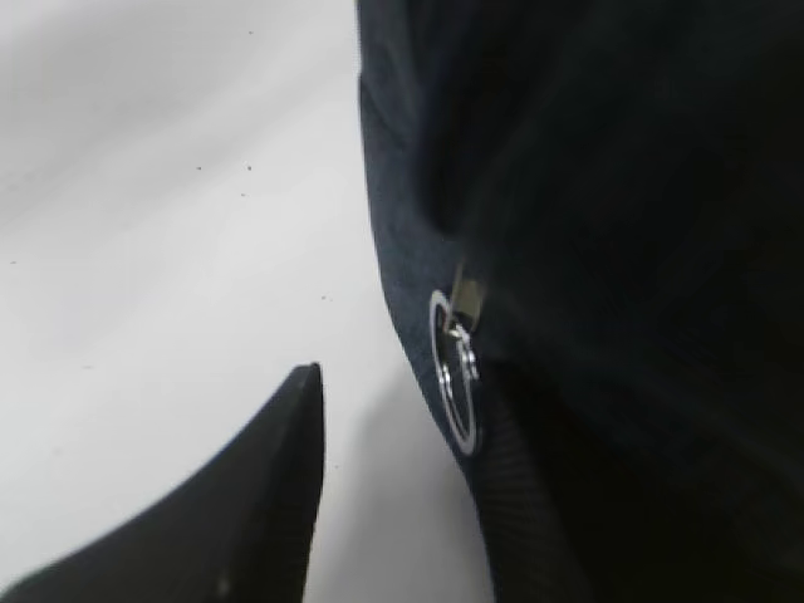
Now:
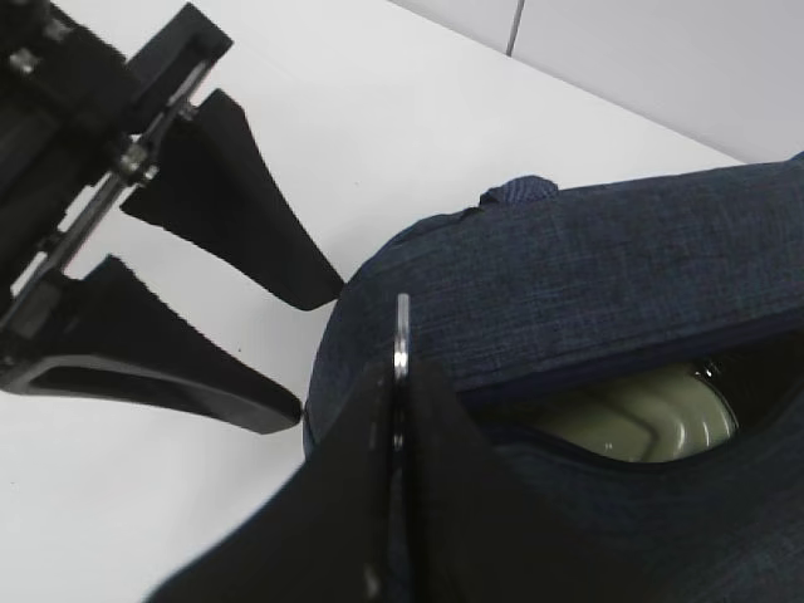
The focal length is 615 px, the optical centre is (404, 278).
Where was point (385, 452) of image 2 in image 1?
on the gripper
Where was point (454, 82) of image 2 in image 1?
out of view
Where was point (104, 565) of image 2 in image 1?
[29, 497]
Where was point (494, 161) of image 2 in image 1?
out of view
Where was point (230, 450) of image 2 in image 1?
[229, 303]
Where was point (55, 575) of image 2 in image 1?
out of view
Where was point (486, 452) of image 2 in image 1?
on the gripper
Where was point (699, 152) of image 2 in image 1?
out of view
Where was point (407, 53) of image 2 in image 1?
out of view
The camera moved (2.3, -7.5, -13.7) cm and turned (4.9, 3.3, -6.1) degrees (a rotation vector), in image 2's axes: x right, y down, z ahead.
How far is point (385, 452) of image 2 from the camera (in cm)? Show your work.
In image 1: it moves with the camera, so can't triangulate
Depth by eye ≈ 9.1 cm
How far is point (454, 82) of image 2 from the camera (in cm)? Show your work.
In image 1: out of view, so can't triangulate
Depth by eye ≈ 57.4 cm
